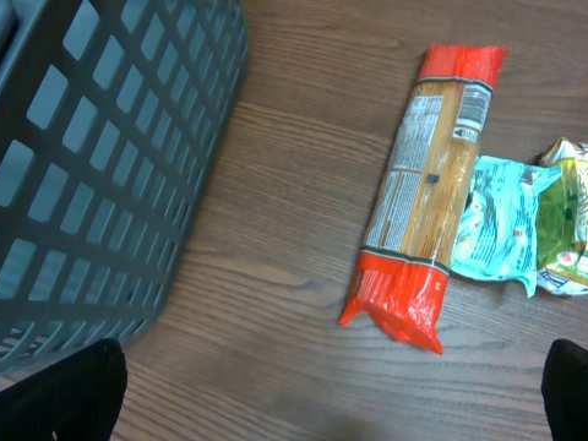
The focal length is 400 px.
Prompt: the depth at the point at (276, 410)? I need it in mm.
Response: Maybe 342 mm.

Prompt: the depth at the point at (320, 246)? I need it in mm.
Response: Maybe 378 mm.

Prompt: the depth at the point at (377, 91)? I need it in mm.
Response: Maybe 419 mm.

Prompt: the depth at the point at (167, 282)? I need it in mm.
Response: Maybe 363 mm.

